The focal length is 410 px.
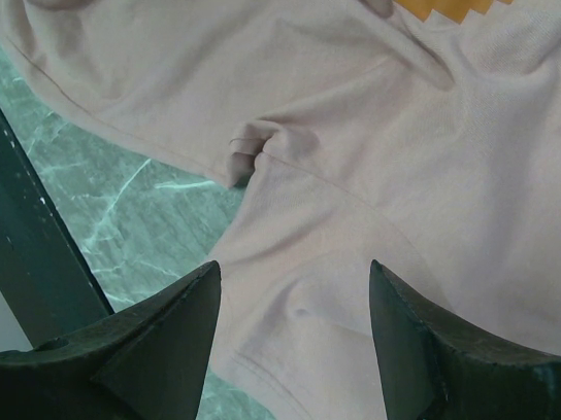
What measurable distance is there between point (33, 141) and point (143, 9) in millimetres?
152

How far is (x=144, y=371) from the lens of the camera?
0.272ft

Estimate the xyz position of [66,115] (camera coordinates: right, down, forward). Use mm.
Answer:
(-158, -69, 311)

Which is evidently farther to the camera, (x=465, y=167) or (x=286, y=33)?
(x=286, y=33)

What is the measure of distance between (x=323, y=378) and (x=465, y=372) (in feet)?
0.703

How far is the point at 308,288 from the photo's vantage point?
228mm

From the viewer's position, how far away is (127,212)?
0.303 metres

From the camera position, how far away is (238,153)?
0.711 feet

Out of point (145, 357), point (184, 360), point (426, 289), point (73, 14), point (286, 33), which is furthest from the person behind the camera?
point (73, 14)

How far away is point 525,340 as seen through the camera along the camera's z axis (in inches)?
6.80

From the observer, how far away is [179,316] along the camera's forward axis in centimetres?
10.4

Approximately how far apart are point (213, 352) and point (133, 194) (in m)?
0.125

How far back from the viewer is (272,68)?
0.228 meters

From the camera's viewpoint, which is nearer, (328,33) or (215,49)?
(328,33)

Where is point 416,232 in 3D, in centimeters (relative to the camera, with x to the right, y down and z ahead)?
(6.7, 1.1, 19.6)

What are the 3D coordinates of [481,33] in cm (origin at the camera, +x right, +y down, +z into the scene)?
(8.2, -7.3, 16.2)

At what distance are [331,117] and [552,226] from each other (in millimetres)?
119

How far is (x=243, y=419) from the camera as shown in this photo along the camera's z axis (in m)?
0.294

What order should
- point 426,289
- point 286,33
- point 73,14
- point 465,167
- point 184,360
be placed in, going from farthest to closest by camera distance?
1. point 73,14
2. point 286,33
3. point 426,289
4. point 465,167
5. point 184,360

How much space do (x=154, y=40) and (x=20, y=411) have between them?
250mm

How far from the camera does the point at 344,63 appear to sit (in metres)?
0.209

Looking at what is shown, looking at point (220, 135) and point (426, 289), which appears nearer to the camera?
point (426, 289)

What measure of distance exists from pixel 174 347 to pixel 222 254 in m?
0.167
